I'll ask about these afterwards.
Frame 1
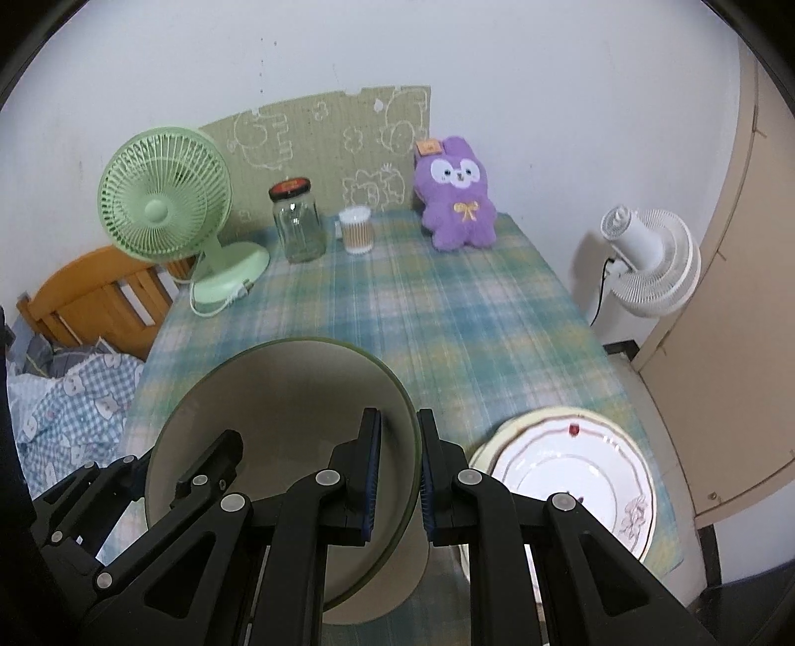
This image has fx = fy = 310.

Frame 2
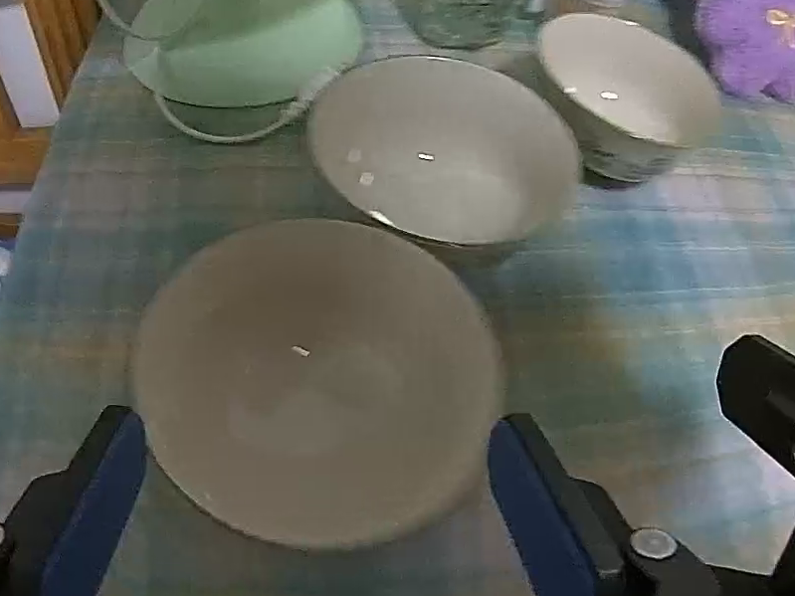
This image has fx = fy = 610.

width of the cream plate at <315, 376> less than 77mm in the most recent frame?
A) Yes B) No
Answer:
B
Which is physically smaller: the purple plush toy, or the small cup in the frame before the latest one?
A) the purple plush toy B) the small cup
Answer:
B
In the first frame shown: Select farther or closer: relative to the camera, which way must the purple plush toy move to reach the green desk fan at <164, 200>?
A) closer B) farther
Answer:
A
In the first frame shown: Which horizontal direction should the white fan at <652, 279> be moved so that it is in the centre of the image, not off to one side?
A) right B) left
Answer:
B
